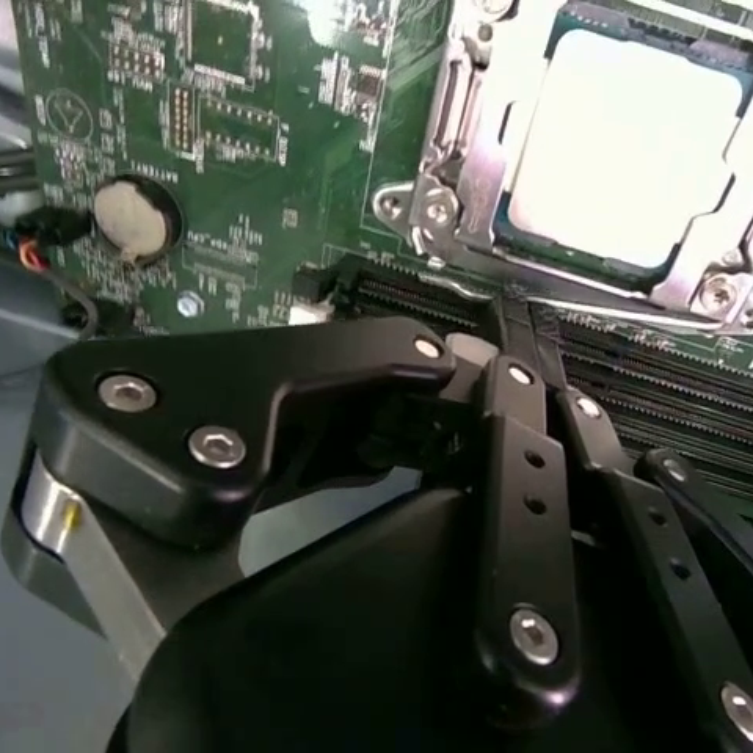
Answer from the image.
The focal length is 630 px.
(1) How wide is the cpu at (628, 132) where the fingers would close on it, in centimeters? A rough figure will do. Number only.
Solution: 4
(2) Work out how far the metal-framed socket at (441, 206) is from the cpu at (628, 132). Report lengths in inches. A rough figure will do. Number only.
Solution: 2
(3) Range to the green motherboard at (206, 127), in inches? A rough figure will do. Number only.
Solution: 6
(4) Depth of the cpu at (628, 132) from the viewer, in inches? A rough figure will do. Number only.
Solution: 5
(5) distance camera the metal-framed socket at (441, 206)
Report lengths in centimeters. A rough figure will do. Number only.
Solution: 15
